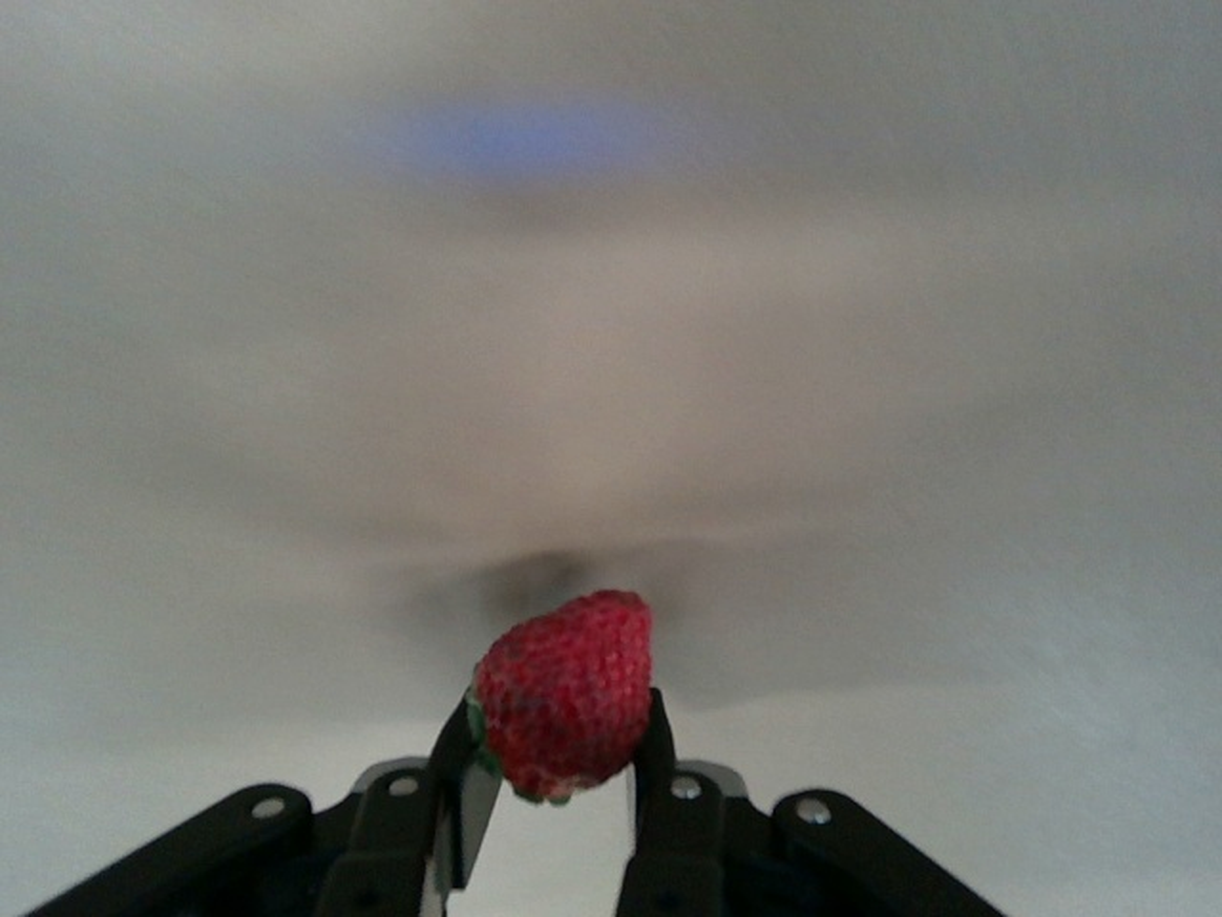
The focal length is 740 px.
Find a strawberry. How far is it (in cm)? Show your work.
Position in the image: (558, 698)
Edge pixels: (559, 608), (559, 803)
Size in pixels = 803 - 608 = 195 px
Physical size ≈ 3.4 cm
Distance from the camera = focal length · physical size / size in pixels = 740 · 3.4 / 195 = 12.9 cm
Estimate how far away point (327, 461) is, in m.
0.141
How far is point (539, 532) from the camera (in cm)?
15.0
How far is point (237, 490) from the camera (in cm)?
14.5
